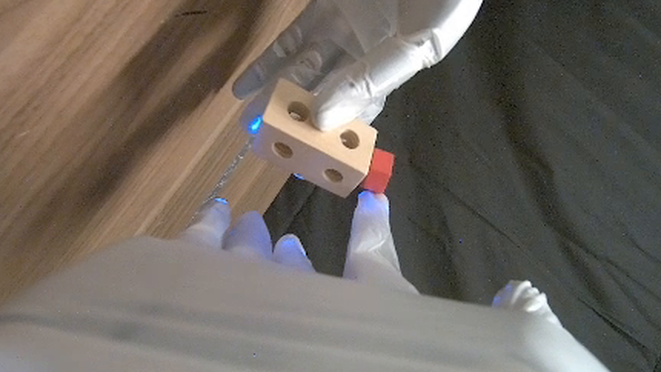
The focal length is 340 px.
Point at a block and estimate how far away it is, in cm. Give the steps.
Pixel: (322, 149)
Endpoints: (263, 114), (368, 165)
Apparent size = sqrt((368 - 263)^2 + (165 - 114)^2) = 117 px
Real size: about 6.0 cm
Distance = focal length * real size / apparent size = 340 * 6.0 / 117 = 17.4 cm
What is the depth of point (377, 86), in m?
0.19
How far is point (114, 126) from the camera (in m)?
0.21
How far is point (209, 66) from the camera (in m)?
0.26
